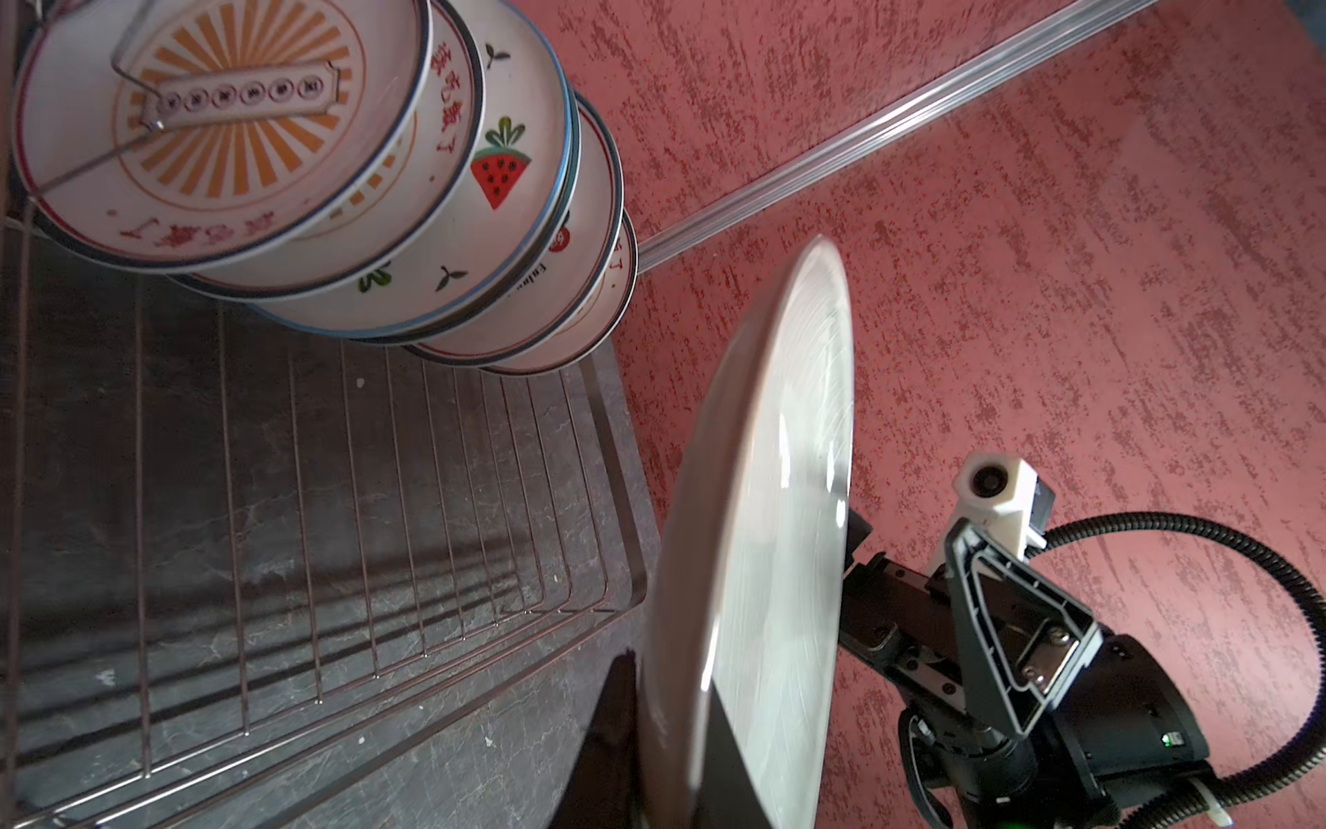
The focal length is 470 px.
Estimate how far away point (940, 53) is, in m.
0.619
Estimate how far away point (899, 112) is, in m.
0.681
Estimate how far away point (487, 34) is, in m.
0.267
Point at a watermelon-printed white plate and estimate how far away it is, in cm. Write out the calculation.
Pixel: (476, 251)
Opposite edges: (363, 339), (550, 46)
Span in the image = sqrt((550 - 363)^2 + (339 - 46)^2) = 348 px
Real span ≈ 17.9 cm
Distance = focal length * real span / span in the image = 470 * 17.9 / 348 = 24.2 cm
